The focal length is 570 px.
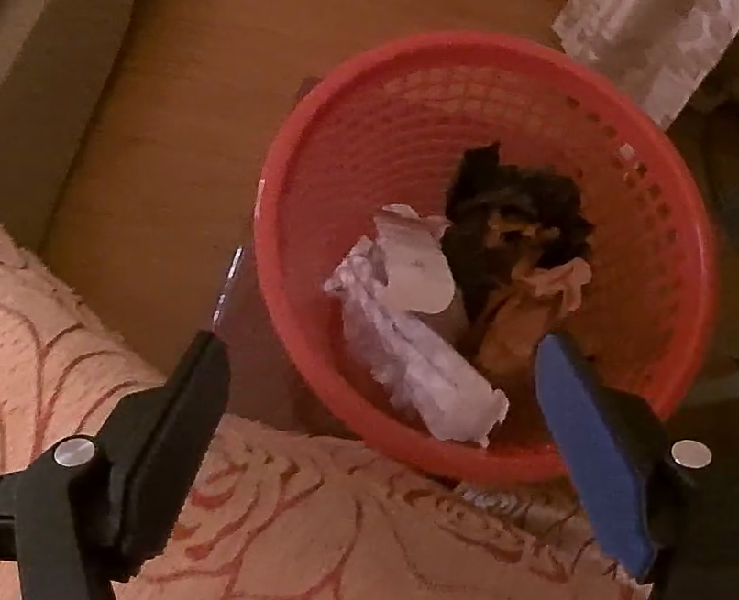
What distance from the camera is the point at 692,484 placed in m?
0.068

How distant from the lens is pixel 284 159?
0.223 m

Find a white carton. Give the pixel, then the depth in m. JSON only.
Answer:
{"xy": [408, 318], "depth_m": 0.255}

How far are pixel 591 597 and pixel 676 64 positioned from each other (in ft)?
2.412

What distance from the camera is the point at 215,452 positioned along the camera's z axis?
0.476 ft

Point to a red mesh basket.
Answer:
(655, 178)

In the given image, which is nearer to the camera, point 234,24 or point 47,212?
point 47,212

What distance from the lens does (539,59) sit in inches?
10.04

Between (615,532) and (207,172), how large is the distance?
32.54 inches

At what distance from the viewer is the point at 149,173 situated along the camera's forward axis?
2.647 ft

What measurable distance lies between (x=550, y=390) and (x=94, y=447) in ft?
0.276

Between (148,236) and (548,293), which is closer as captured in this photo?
(548,293)

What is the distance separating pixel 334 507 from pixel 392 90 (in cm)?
19.2

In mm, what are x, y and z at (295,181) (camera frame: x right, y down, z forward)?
(-31, -49, 231)

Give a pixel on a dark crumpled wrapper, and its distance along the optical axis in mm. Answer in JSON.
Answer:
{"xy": [519, 216], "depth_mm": 273}

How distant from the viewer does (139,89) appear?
0.840 meters

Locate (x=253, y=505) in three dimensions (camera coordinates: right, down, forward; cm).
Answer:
(-3.0, 5.5, 14.0)

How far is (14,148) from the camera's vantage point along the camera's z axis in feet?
2.006

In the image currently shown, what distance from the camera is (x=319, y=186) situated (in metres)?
0.244

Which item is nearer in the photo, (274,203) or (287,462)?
(287,462)
